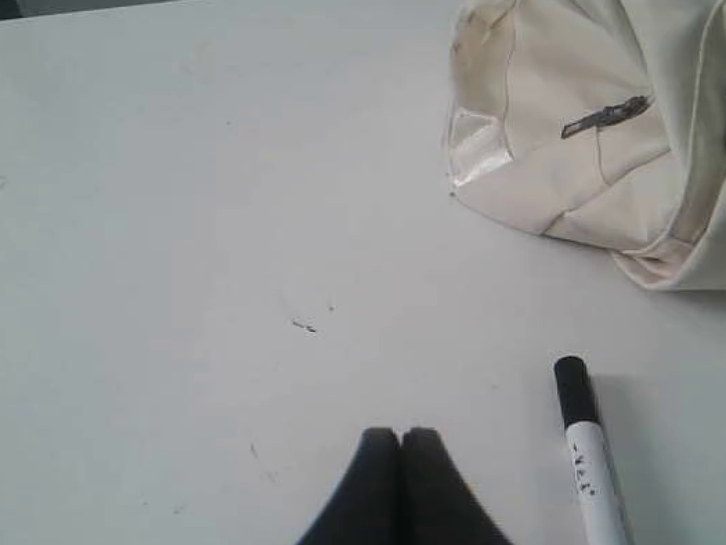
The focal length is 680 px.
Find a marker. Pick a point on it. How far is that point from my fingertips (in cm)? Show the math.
Where the fingertips would meet: at (399, 479), depth ≈ 12.0 cm
Marker: at (599, 515), depth ≈ 21.9 cm
Forward = object depth − fingertip depth = 21.9 − 12.0 = 9.9 cm
Right of the fingertips ≈ 6.5 cm
Down from the fingertips ≈ 3.8 cm
Distance = √(forward² + right² + down²) = √(9.9² + 6.5² + 3.8²) = 12.4 cm
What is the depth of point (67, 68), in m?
0.582
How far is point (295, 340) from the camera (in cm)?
31.3
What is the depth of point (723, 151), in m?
0.240
